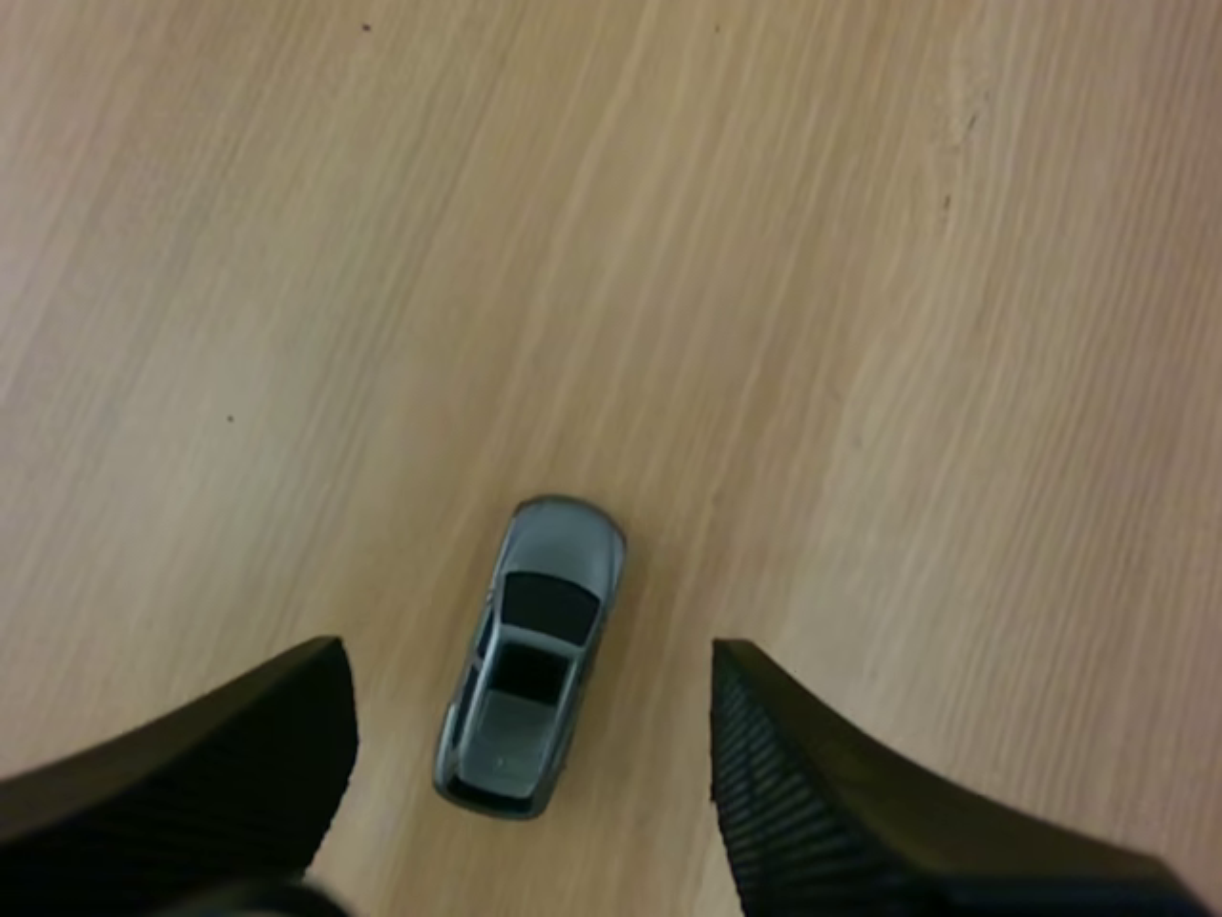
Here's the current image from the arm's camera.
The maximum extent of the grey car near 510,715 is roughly 6.7 centimeters.
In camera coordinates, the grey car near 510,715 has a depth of 15.0 centimeters.
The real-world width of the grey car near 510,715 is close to 2.5 centimeters.
